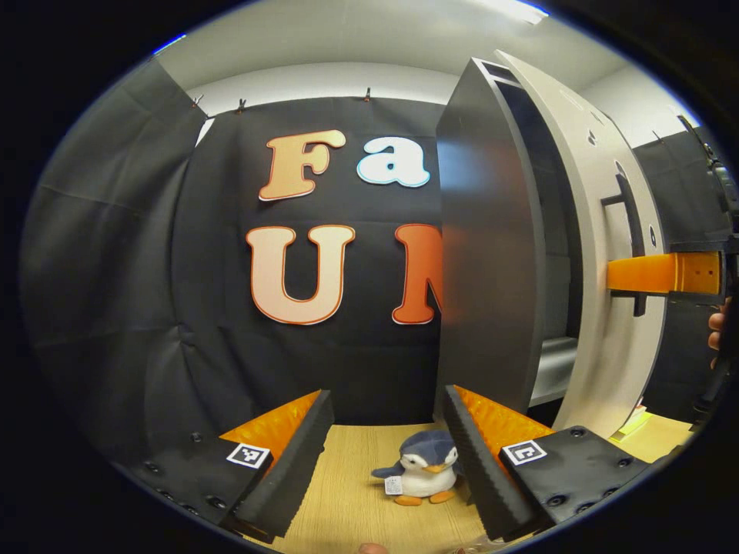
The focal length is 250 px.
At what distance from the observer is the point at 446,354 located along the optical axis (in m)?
0.474

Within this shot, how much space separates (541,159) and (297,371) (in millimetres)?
1023

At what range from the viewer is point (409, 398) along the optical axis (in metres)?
0.634

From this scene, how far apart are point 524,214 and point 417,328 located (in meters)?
0.486

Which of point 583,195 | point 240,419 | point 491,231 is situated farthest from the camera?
point 240,419

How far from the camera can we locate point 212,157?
686 millimetres

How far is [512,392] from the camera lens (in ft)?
0.717

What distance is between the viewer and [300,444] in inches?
3.13

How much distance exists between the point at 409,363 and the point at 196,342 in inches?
26.07

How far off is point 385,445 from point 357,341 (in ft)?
1.148

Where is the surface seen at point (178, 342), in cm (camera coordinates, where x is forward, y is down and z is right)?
(57.5, 22.5, -60.1)

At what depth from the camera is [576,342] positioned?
0.413 metres

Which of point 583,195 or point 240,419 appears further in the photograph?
point 240,419

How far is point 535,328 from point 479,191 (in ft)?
0.813

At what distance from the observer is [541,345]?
19.9 centimetres

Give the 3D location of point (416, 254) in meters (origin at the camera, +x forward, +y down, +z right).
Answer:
(0.650, -0.070, 0.127)

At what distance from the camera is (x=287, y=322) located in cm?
65.1

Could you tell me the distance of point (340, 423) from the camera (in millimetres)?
636

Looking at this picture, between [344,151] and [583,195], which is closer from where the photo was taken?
[583,195]

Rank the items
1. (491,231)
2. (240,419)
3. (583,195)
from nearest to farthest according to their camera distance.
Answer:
1. (583,195)
2. (491,231)
3. (240,419)

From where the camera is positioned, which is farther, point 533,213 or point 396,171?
point 396,171

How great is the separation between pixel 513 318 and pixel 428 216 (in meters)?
0.502

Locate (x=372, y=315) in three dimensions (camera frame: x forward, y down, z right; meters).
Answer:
(0.647, 0.118, 0.007)
